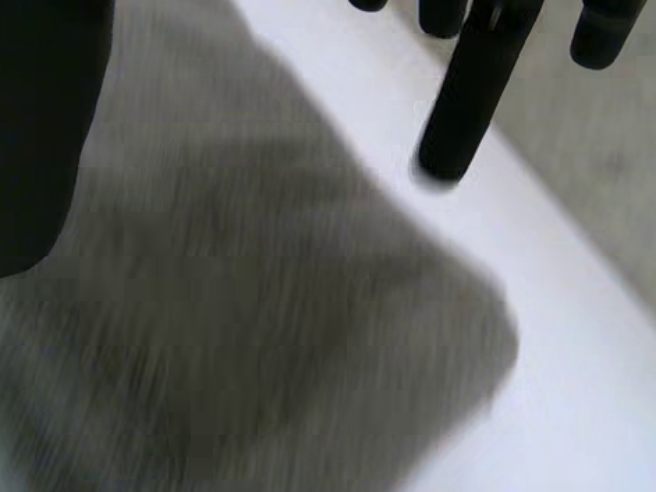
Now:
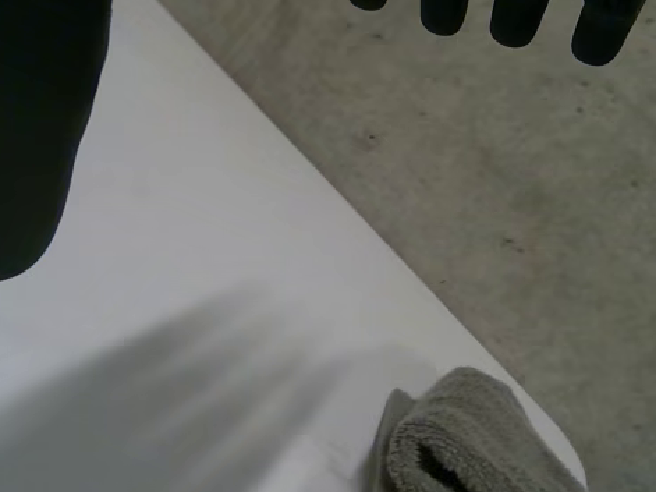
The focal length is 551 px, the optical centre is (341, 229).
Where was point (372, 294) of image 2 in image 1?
[630, 352]
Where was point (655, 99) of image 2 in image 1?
out of view
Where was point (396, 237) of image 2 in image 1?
[639, 275]
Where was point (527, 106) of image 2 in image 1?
out of view
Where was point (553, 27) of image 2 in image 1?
out of view
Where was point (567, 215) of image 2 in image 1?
out of view
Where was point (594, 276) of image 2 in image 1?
out of view
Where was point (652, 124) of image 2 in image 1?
out of view
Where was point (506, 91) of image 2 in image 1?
out of view
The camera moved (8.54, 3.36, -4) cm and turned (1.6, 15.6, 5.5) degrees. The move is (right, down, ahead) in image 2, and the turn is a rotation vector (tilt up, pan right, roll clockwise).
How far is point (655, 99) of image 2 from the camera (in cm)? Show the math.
In image 1: out of view, so can't triangulate
Depth by eye ~ 56.7 cm
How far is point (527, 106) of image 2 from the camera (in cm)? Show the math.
In image 1: out of view, so can't triangulate
Depth by eye ~ 60.7 cm
